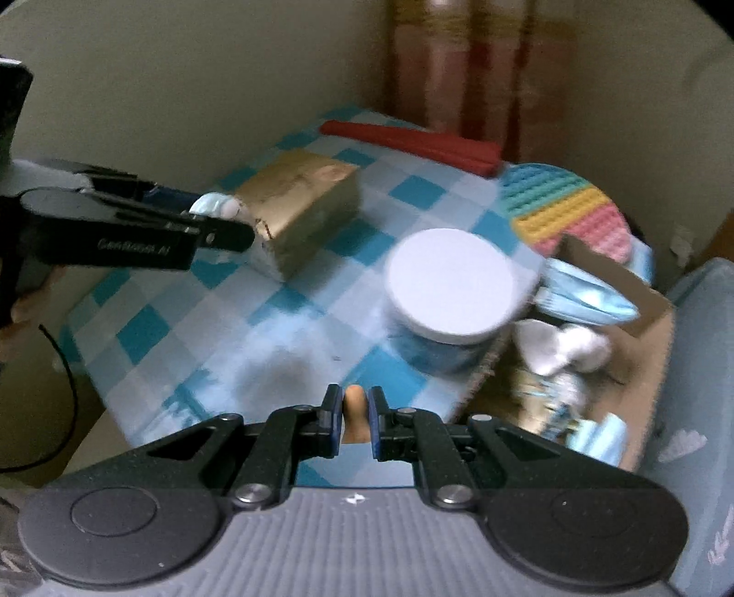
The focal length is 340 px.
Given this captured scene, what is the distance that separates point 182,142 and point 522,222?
1.392 ft

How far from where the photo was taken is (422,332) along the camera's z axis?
22.6 centimetres

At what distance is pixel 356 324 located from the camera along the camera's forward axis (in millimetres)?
299

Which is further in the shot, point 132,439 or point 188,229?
point 132,439

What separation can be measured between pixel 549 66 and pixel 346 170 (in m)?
0.69

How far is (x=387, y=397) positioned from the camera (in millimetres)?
263

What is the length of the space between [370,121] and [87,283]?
483mm

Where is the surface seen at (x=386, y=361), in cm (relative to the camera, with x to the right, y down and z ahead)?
(2.4, 3.8, 28.0)

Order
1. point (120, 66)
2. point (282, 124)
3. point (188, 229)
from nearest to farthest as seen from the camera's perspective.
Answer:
point (188, 229) → point (120, 66) → point (282, 124)

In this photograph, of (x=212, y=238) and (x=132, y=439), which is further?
(x=132, y=439)

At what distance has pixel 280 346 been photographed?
29.0 cm

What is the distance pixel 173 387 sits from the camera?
0.27 metres

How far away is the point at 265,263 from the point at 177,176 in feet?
0.68

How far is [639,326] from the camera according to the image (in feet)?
0.83

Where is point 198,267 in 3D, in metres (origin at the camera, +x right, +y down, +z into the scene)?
(-0.174, -0.052, 0.344)

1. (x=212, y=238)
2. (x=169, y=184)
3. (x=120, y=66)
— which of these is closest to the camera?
(x=212, y=238)

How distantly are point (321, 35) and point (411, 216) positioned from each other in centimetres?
34.2

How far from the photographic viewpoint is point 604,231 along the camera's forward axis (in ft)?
1.13

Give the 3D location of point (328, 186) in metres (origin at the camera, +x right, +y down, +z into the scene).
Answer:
(-0.028, -0.124, 0.311)

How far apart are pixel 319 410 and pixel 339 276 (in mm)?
226

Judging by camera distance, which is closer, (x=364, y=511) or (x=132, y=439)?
(x=364, y=511)

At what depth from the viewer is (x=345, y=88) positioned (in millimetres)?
514

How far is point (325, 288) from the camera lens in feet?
1.05
